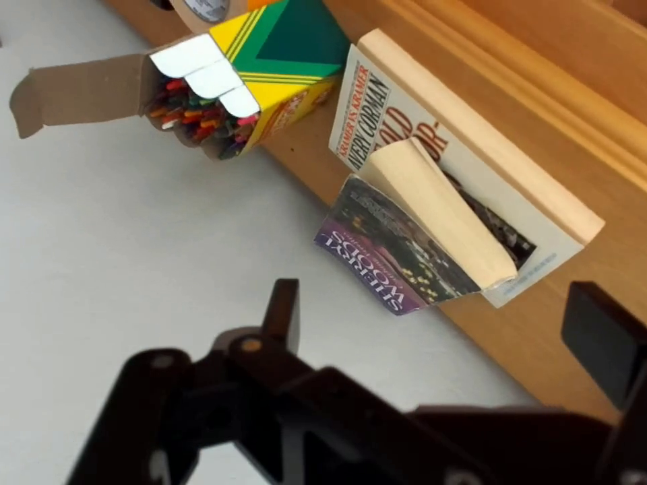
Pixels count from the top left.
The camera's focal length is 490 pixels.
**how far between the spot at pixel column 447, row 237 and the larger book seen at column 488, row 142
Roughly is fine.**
Approx. 6 cm.

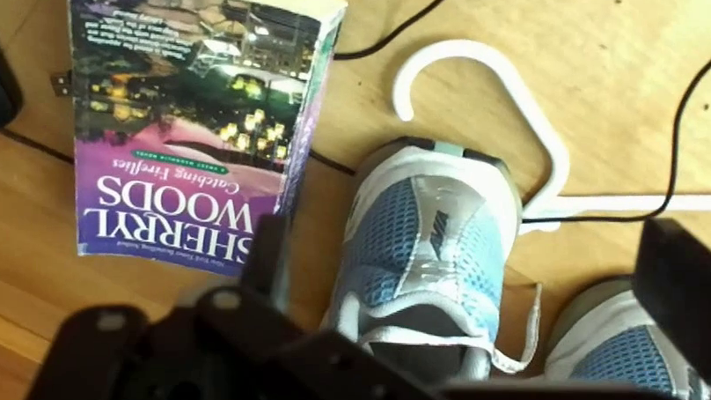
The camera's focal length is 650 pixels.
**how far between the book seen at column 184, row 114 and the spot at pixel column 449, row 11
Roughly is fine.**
Approx. 13 cm.

